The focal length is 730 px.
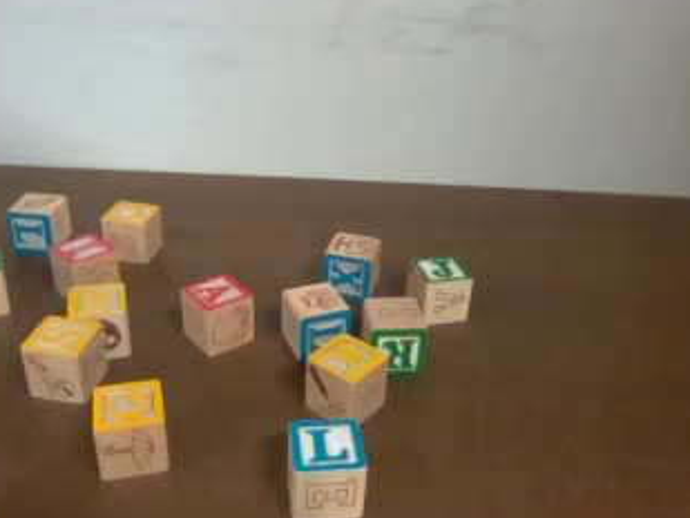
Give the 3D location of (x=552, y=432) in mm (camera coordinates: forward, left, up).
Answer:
(368, -105, -87)

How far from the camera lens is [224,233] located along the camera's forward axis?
542 mm

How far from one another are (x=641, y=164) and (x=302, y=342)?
1.283 feet

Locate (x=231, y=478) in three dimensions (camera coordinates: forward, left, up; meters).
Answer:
(0.328, 0.052, -0.100)

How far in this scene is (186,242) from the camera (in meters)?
0.528

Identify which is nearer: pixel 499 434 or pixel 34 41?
pixel 499 434

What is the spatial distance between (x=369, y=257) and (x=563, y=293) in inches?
5.43

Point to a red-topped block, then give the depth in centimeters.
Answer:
(217, 311), 39.8 centimeters

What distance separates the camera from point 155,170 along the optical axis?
0.638 metres

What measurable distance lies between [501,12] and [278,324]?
0.313m

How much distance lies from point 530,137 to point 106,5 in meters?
0.364

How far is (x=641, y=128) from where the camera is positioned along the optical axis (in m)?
0.620

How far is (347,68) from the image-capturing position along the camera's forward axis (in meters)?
0.593

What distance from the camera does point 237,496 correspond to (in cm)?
32.0

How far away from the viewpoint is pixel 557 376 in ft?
1.347

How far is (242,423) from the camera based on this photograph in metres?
0.361

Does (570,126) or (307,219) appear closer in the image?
(307,219)

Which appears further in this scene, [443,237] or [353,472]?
[443,237]
